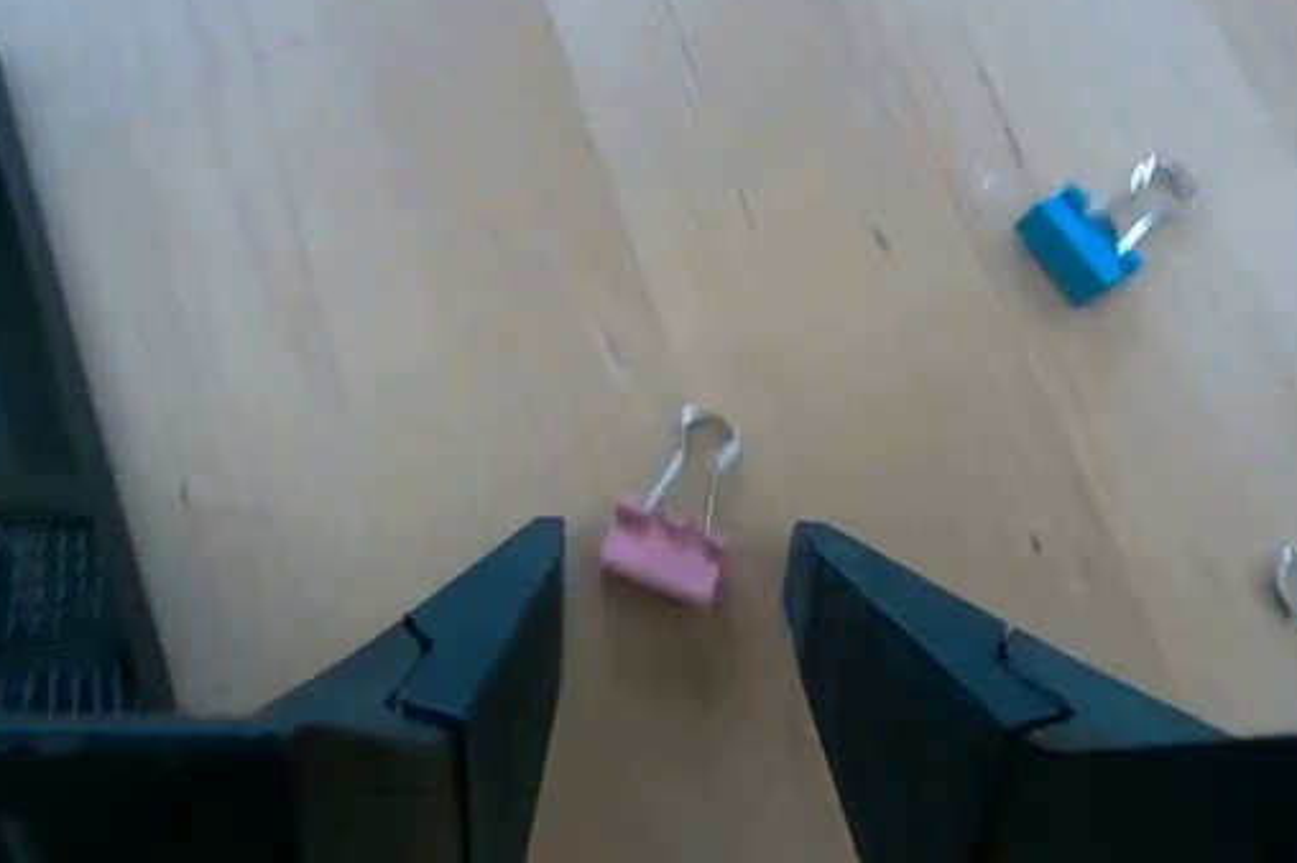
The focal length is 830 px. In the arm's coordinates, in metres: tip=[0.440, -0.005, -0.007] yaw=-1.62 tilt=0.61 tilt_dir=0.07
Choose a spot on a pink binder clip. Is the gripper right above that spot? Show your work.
Pink binder clip: at (665, 552)
Going straight down, the gripper lands at: (684, 557)
Error right in the image ≈ -0.003 m
Error up in the image ≈ 0.000 m
Image right, in the arm's axes = (cos(yaw), sin(yaw)) = (cos(-1.62), sin(-1.62)) = (-0.049, -0.999)
Image up, in the arm's axes = (-sin(yaw), cos(yaw)) = (0.999, -0.049)
Move = error right × image right + error up × image up = -0.003 × (-0.049, -0.999) + 0.000 × (0.999, -0.049) = (0.000, 0.003) m
Target = tip + move = (0.440, -0.005) + (0.000, 0.003) = (0.440, -0.002) m
Length of the move = √(0.000² + 0.003²) = 0.003 m
Lined up (within 0.02 m)? 0.003 < 0.02, so yes
